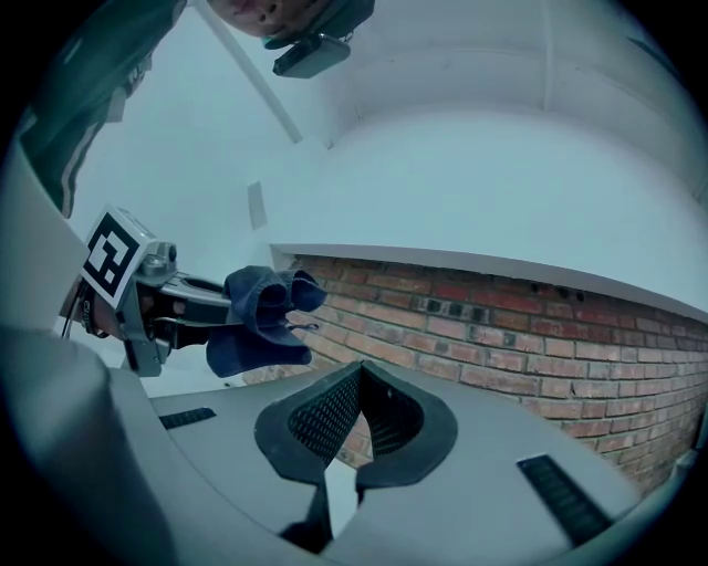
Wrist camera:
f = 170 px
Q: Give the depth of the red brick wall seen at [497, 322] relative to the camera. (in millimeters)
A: That's 375 mm.
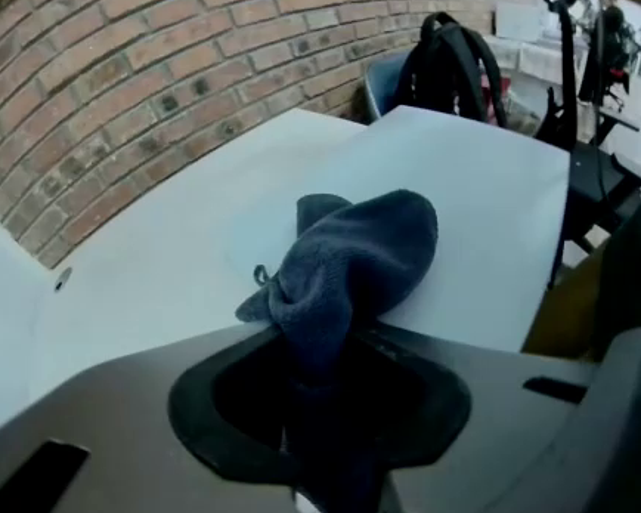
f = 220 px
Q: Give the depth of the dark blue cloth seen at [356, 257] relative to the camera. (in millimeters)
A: That's 90 mm.
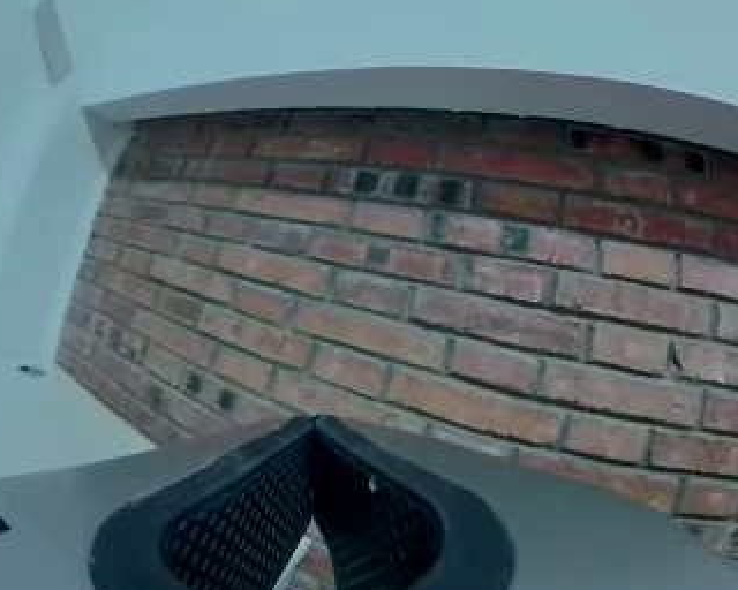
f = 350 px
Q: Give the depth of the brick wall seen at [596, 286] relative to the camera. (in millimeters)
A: That's 435 mm.
